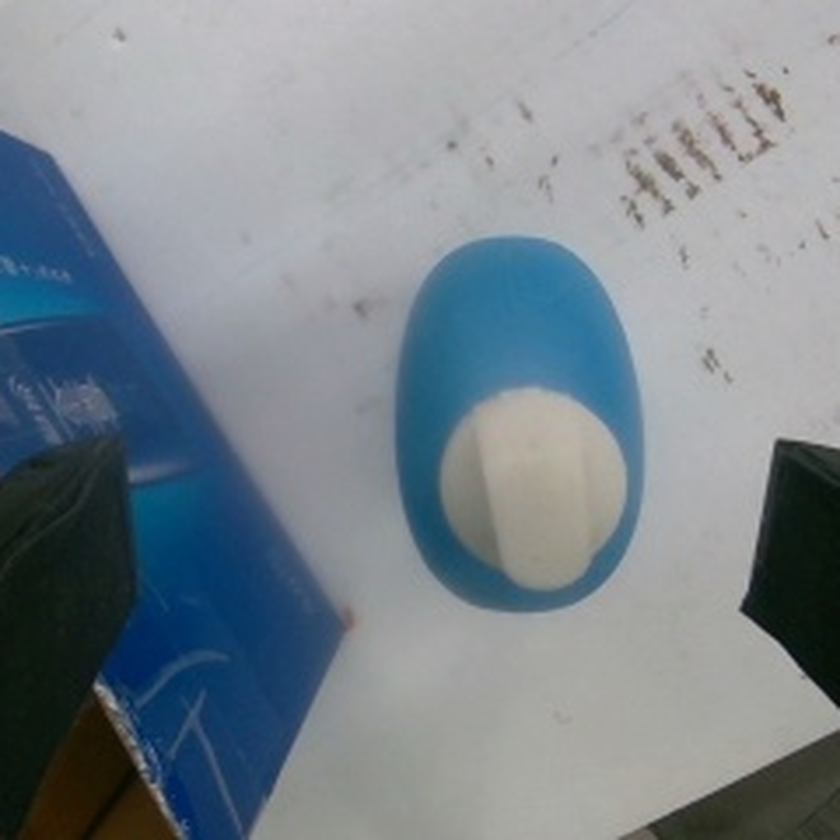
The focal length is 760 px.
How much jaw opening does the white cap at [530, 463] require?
3.2 centimeters
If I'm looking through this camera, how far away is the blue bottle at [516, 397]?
13.7 centimeters
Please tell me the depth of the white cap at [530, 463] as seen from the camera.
12.8 centimeters
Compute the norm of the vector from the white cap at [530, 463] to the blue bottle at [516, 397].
1.5 centimeters
